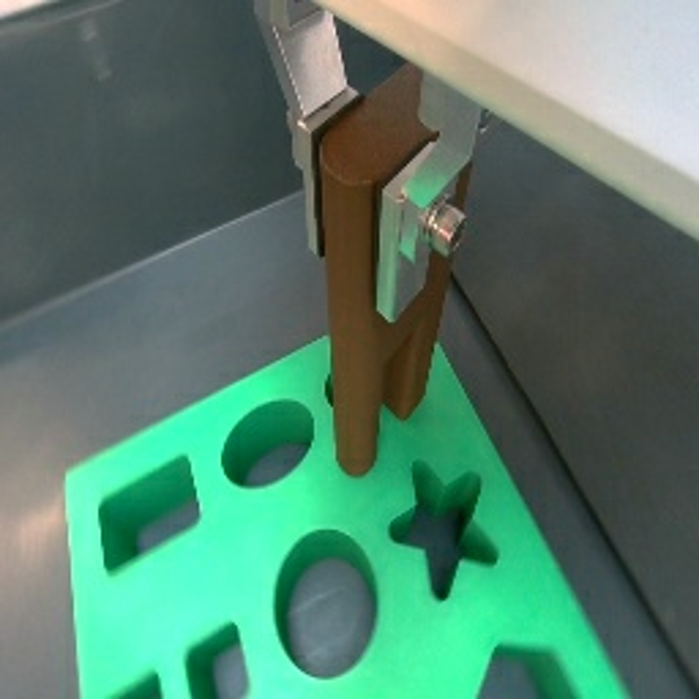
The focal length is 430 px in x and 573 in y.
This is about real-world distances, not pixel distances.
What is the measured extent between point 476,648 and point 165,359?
0.867 ft

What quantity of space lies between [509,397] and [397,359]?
14.0cm

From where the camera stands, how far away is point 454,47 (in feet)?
0.248

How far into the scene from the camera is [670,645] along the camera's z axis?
242 millimetres

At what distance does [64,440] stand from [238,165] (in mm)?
216

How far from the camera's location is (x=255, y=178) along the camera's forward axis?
387 mm

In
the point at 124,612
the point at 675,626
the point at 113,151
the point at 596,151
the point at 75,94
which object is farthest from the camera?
the point at 113,151

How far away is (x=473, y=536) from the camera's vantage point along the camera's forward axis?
9.36 inches

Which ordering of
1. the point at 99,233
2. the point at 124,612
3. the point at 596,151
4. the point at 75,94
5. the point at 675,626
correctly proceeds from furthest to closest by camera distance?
the point at 99,233
the point at 75,94
the point at 675,626
the point at 124,612
the point at 596,151

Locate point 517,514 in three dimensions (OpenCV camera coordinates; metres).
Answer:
(0.095, 0.067, 0.229)

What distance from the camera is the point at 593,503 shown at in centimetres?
26.8

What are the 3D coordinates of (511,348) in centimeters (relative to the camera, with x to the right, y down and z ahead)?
(12.5, -0.1, 31.3)

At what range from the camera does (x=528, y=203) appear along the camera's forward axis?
309mm

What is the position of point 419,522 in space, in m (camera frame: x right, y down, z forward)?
(0.050, 0.084, 0.274)

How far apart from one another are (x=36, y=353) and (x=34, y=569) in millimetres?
134

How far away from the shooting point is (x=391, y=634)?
0.206 metres

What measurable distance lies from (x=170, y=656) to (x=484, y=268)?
0.923 ft

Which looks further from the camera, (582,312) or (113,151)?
(113,151)

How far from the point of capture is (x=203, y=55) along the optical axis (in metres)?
0.324

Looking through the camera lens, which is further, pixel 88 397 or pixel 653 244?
pixel 88 397

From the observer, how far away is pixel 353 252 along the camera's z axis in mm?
127

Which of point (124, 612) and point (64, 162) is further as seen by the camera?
point (64, 162)

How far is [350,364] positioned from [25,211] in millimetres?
304
